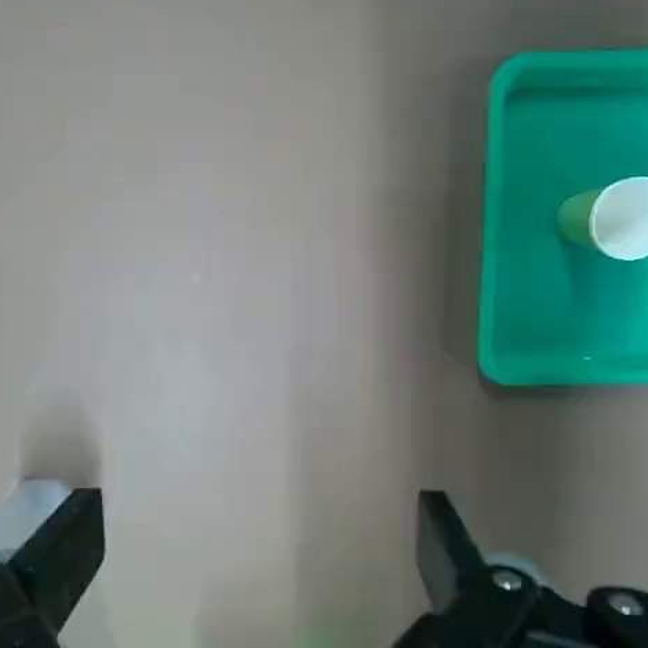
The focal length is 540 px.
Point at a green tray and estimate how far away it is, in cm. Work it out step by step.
Pixel: (585, 120)
Opposite edges: (604, 51), (604, 382)
Span in the image = 382 - 51 = 331 px
Physical span ~ 33.5 cm
Depth = focal length * physical span / span in the image = 540 * 33.5 / 331 = 54.7 cm
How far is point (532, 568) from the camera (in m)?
0.649
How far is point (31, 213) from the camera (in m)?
0.577
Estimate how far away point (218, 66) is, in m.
0.544
